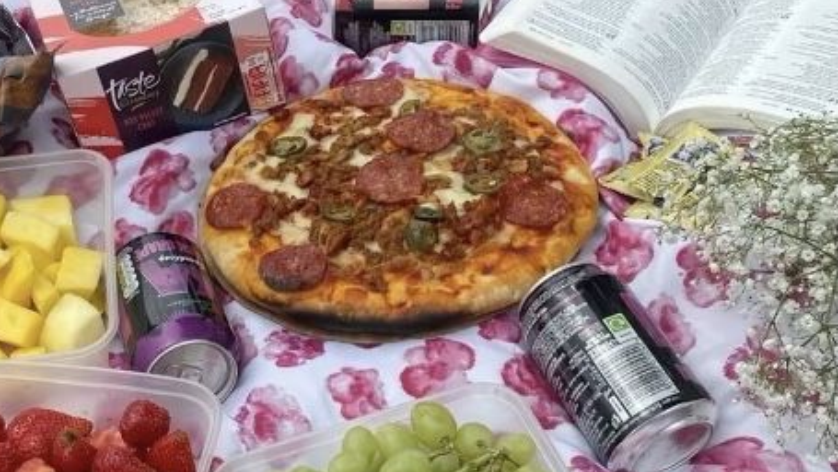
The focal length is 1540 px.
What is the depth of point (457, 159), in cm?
98.5
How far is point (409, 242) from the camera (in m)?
0.950
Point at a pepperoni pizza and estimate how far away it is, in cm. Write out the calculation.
Pixel: (395, 207)
Edge pixels: (199, 229), (593, 185)
Apparent size = √((593 - 199)² + (229 - 185)²) = 396 px
Real size ≈ 25.0 cm
Distance from the camera = focal length · real size / apparent size = 1540 · 25.0 / 396 = 97.2 cm
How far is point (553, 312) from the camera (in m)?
0.876
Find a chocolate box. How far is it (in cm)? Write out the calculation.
Pixel: (157, 43)
Edge pixels: (46, 47), (271, 39)
Apparent size = √((271 - 46)² + (47 - 39)²) = 225 px
Real size ≈ 15.1 cm
Distance from the camera = focal length · real size / apparent size = 1540 · 15.1 / 225 = 103.4 cm
